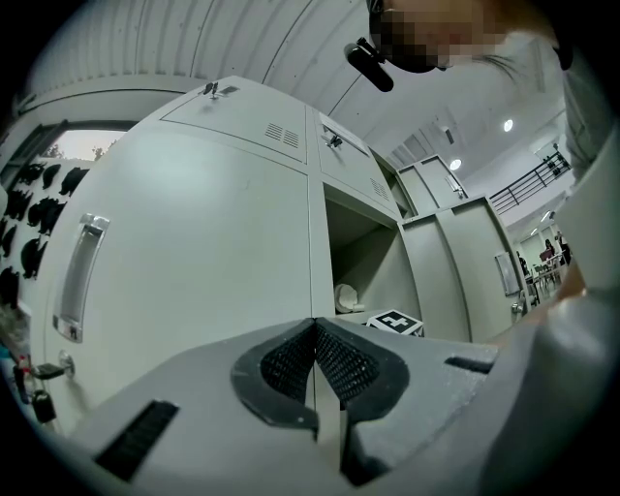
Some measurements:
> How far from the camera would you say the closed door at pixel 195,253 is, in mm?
102 millimeters
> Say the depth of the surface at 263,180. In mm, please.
172 millimeters
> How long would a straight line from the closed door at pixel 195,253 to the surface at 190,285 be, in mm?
27 millimeters
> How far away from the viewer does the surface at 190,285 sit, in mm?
92 millimeters
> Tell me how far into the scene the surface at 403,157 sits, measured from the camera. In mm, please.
3575 millimeters
